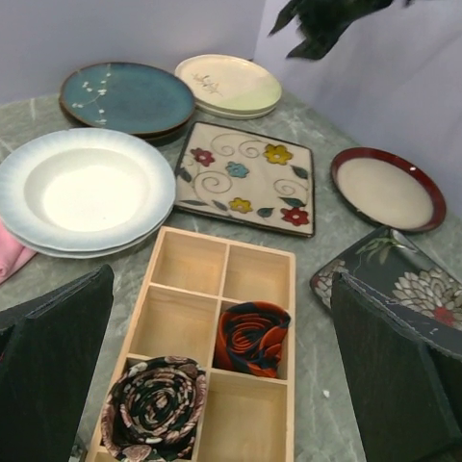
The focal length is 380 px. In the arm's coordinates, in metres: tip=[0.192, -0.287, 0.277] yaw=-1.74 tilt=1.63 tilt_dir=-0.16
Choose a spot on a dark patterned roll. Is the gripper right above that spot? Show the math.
Dark patterned roll: pixel (153, 421)
Going straight down, the gripper lands at: (172, 427)
Offset right in the picture ≈ -0.015 m
Offset up in the picture ≈ 0.010 m
Picture right, in the arm's axes = (cos(yaw), sin(yaw)) = (cos(-1.74), sin(-1.74)) = (-0.168, -0.986)
Picture up, in the arm's axes = (-sin(yaw), cos(yaw)) = (0.986, -0.168)
Move = offset right × picture right + offset up × picture up = -0.015 × (-0.168, -0.986) + 0.010 × (0.986, -0.168) = (0.012, 0.013) m
Goal = tip + move = (0.192, -0.287) + (0.012, 0.013) = (0.204, -0.274) m
Distance to move = √(0.012² + 0.013²) = 0.018 m
Lined up (within 0.02 m)? 0.018 < 0.02, so yes
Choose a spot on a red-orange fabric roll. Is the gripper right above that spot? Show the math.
Red-orange fabric roll: pixel (252, 337)
Going straight down, the gripper lands at: (172, 427)
Offset right in the picture ≈ 0.071 m
Offset up in the picture ≈ 0.094 m
Picture right, in the arm's axes = (cos(yaw), sin(yaw)) = (cos(-1.74), sin(-1.74)) = (-0.168, -0.986)
Picture up, in the arm's axes = (-sin(yaw), cos(yaw)) = (0.986, -0.168)
Move = offset right × picture right + offset up × picture up = 0.071 × (-0.168, -0.986) + 0.094 × (0.986, -0.168) = (0.081, -0.086) m
Goal = tip + move = (0.192, -0.287) + (0.081, -0.086) = (0.273, -0.373) m
Distance to move = √(0.081² + (-0.086)²) = 0.118 m
Lined up (within 0.02 m)? 0.118 ≥ 0.02, so no
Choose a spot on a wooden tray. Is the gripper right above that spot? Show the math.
Wooden tray: pixel (222, 243)
Going straight down, the gripper lands at: (172, 427)
Offset right in the picture ≈ 0.033 m
Offset up in the picture ≈ 0.200 m
Picture right, in the arm's axes = (cos(yaw), sin(yaw)) = (cos(-1.74), sin(-1.74)) = (-0.168, -0.986)
Picture up, in the arm's axes = (-sin(yaw), cos(yaw)) = (0.986, -0.168)
Move = offset right × picture right + offset up × picture up = 0.033 × (-0.168, -0.986) + 0.200 × (0.986, -0.168) = (0.192, -0.066) m
Goal = tip + move = (0.192, -0.287) + (0.192, -0.066) = (0.384, -0.353) m
Distance to move = √(0.192² + (-0.066)²) = 0.203 m
Lined up (within 0.02 m)? 0.203 ≥ 0.02, so no
